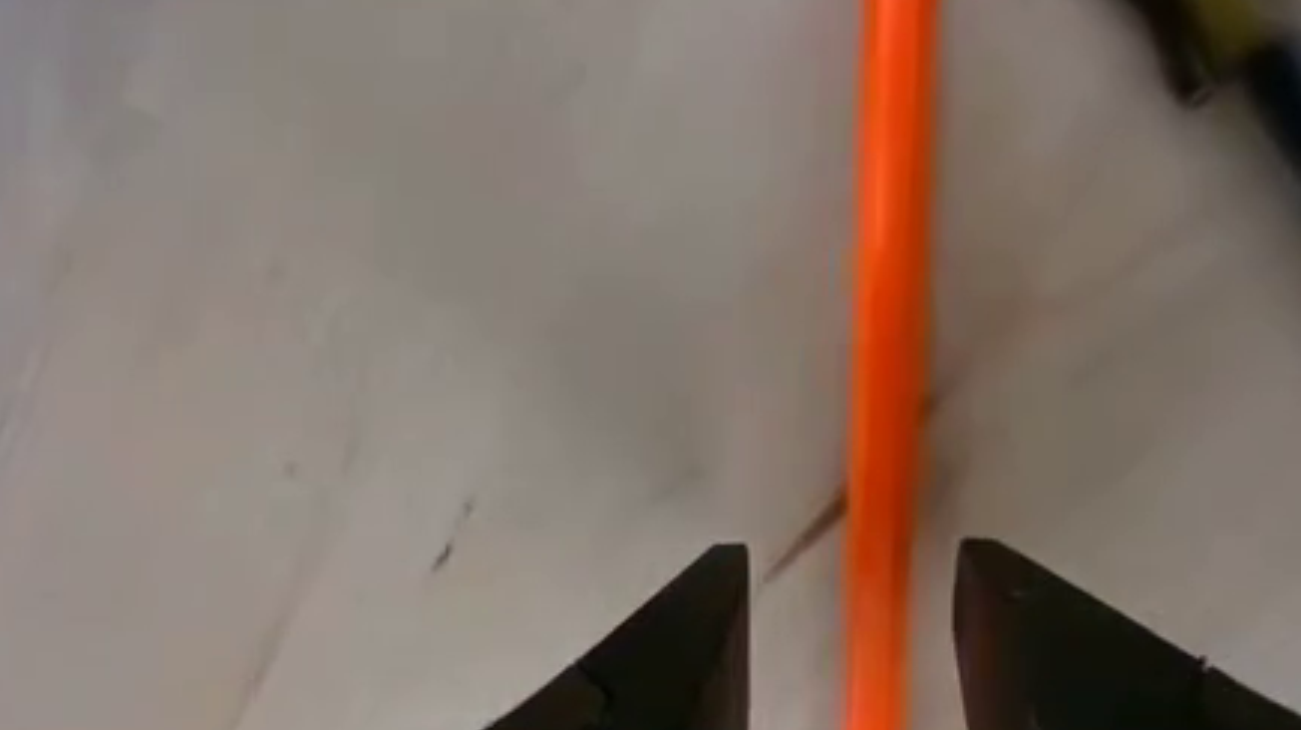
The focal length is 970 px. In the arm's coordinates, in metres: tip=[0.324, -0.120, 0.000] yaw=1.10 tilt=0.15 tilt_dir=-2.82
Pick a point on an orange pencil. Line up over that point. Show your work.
Orange pencil: at (868, 489)
Going straight down, the gripper lands at: (832, 553)
Error right in the picture: about 0.004 m
Error up in the picture: about 0.009 m
Picture right, in the arm's axes = (cos(yaw), sin(yaw)) = (cos(1.10), sin(1.10)) = (0.454, 0.891)
Picture up, in the arm's axes = (-sin(yaw), cos(yaw)) = (-0.891, 0.454)
Move = error right * picture right + error up * picture up = 0.004 * (0.454, 0.891) + 0.009 * (-0.891, 0.454) = (-0.006, 0.008) m
Goal = tip + move = (0.324, -0.120) + (-0.006, 0.008) = (0.318, -0.112) m
Length of the move = sqrt((-0.006)^2 + 0.008^2) = 0.010 m
Lined up before moving (within 0.02 m)? 0.010 < 0.02, so yes
